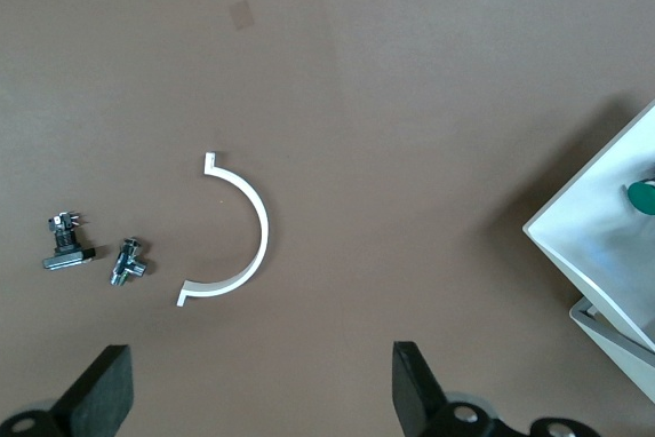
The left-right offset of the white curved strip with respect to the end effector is 12 cm left.
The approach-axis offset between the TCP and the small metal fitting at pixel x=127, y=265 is 38 cm.
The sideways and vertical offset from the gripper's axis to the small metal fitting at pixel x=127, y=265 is 20 cm left and 7 cm down.
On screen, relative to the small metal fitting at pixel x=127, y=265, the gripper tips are lower.
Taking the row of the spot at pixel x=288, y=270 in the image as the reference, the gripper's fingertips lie below it.
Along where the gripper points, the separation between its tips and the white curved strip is 38 cm.
